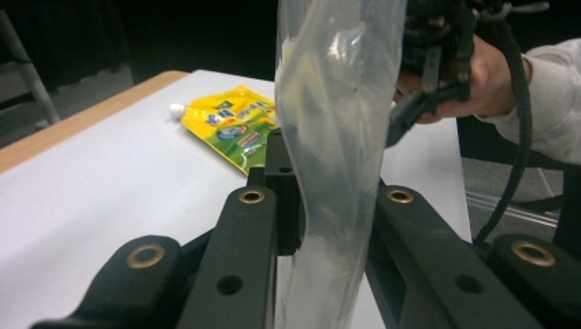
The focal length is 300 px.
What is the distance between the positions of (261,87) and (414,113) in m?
0.400

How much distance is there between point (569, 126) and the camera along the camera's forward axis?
295 millimetres

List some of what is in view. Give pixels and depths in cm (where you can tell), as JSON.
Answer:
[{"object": "yellow pouch", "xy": [233, 126], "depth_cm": 41.0}, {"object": "film", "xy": [336, 103]}]

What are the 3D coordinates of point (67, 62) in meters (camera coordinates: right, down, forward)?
(-1.592, -0.733, 2.108)

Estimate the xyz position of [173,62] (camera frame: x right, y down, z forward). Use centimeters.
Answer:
(-52.4, -45.9, 132.5)

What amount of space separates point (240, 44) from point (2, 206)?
0.908 metres

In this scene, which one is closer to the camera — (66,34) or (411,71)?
(411,71)

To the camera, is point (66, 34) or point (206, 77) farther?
point (66, 34)

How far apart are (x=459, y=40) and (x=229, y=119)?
0.305 metres

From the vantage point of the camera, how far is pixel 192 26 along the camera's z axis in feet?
3.799

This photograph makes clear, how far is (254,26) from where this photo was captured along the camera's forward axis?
1002 mm

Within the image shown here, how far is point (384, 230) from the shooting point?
0.073m

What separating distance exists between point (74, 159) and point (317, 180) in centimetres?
40.1

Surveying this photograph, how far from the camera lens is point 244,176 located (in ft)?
1.158

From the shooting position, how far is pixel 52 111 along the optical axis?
1614 mm

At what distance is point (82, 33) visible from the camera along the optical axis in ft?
7.058

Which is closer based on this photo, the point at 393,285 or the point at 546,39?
the point at 393,285

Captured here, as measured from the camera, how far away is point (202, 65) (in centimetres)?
123.6
